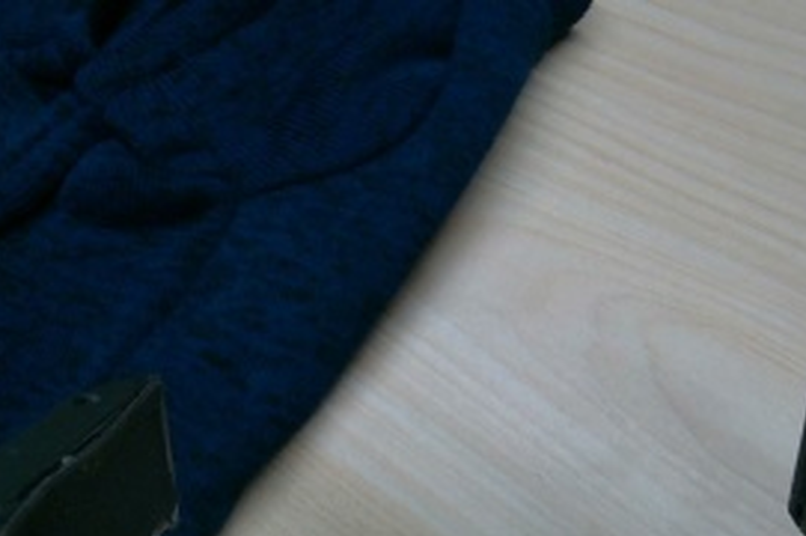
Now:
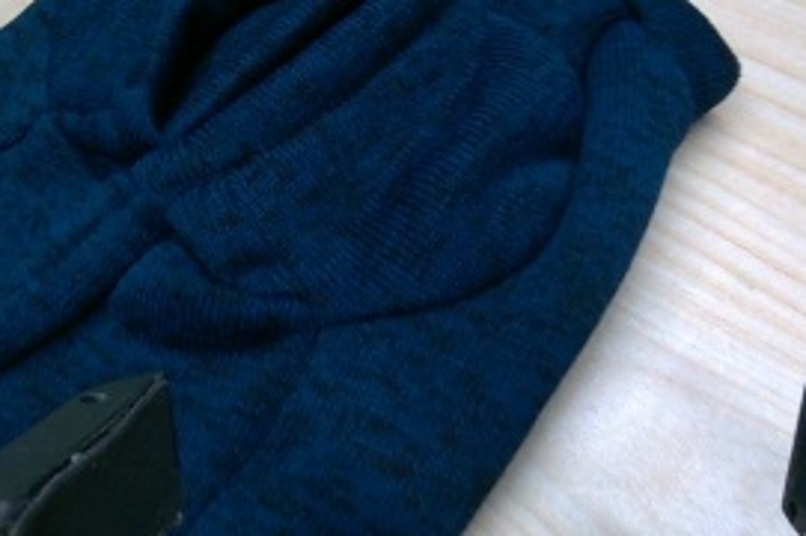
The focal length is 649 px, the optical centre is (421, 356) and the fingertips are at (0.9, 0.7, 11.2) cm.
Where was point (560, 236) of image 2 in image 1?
[435, 111]
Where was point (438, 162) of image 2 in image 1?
[333, 59]
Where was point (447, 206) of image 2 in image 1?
[341, 93]
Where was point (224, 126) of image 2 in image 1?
[152, 37]
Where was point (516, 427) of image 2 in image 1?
[400, 258]
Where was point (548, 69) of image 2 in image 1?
out of view
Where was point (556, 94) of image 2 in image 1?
[432, 5]
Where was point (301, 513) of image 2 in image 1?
[222, 336]
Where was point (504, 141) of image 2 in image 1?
[386, 40]
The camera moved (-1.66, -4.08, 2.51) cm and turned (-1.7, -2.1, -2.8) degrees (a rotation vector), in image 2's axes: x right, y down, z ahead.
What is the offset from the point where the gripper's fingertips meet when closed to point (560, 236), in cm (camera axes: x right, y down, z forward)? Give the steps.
Match in image 1: (435, 111)
Lens distortion: small
Without the rotation = (435, 111) rotated by (1.7, 2.1, 2.8) degrees = (472, 90)
Disparity in y = 90 - 236 = -146 px
Pixels from centre = 90 - 356 = -266 px
Depth = (focal length · move down - pixels from centre · move ahead) / disparity = (649 · (-4.08) - (-266) · 2.51) / (-146) = (-2647.92 - (-667.66)) / (-146) = -1980.26 / (-146) = 13.6 cm
Right of the camera = (x - centre x) · depth / focal length = (560 - 421) · 13.6 / 649 = 2.9 cm
Down from the camera = (y - centre y) · depth / focal length = (236 - 356) · 13.6 / 649 = -2.5 cm
From the fingertips = (right, down, depth) - fingertips = (2.9, -2.5, 13.6) - (0.9, 0.7, 11.2) = (2.0, -3.2, 2.4) cm
Is that point where the fingertips would close? no
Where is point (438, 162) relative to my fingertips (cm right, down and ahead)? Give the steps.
Match in image 1: (333, 59)
Lens distortion: small
Without the rotation = (333, 59) rotated by (1.7, 2.1, 2.8) degrees = (371, 33)
Disparity in y = 33 - 162 = -129 px
Pixels from centre = 33 - 356 = -323 px
Depth = (focal length · move down - pixels from centre · move ahead) / disparity = (649 · (-4.08) - (-323) · 2.51) / (-129) = (-2647.92 - (-810.73)) / (-129) = -1837.19 / (-129) = 14.2 cm
Right of the camera = (x - centre x) · depth / focal length = (438 - 421) · 14.2 / 649 = 0.4 cm
Down from the camera = (y - centre y) · depth / focal length = (162 - 356) · 14.2 / 649 = -4.2 cm
From the fingertips = (right, down, depth) - fingertips = (0.4, -4.2, 14.2) - (0.9, 0.7, 11.2) = (-0.5, -4.9, 3.0) cm
Is that point where the fingertips would close? no
